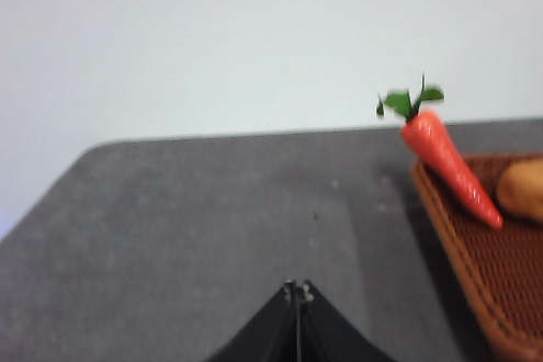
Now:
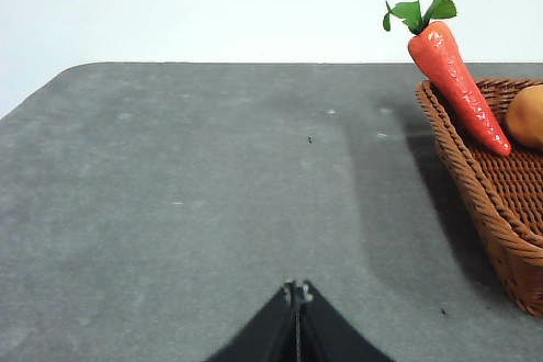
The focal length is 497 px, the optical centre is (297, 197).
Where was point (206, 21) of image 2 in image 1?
[215, 99]
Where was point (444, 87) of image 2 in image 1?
[436, 168]
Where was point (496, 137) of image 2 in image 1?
[487, 213]
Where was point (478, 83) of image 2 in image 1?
[468, 162]
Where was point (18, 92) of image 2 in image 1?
[41, 172]
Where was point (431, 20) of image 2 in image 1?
[421, 107]
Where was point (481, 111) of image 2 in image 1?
[471, 189]
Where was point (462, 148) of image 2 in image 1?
[453, 236]
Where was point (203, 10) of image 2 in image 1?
[211, 90]
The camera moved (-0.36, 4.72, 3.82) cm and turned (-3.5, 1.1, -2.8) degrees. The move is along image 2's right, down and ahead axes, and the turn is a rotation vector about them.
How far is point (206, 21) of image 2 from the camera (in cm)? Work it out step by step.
Same point in image 1: (215, 99)
Lens distortion: small
Without the rotation = (215, 99) rotated by (3.5, -1.1, 2.8) degrees = (210, 62)
Disparity in y = 62 - 21 = 41 px
Pixels from centre = 62 - 197 = -135 px
Depth = (focal length * move down - pixels from centre * move ahead) / disparity = (497 * 4.72 - (-135) * 3.82) / 41 = (2345.84 - (-515.7)) / 41 = 2861.54 / 41 = 69.8 cm
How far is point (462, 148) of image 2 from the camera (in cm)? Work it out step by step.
Same point in image 1: (453, 236)
Lens distortion: small
Without the rotation = (453, 236) rotated by (3.5, -1.1, 2.8) degrees = (441, 213)
Disparity in y = 213 - 148 = 65 px
Pixels from centre = 213 - 197 = 16 px
Depth = (focal length * move down - pixels from centre * move ahead) / disparity = (497 * 4.72 - 16 * 3.82) / 65 = (2345.84 - 61.12) / 65 = 2284.72 / 65 = 35.1 cm
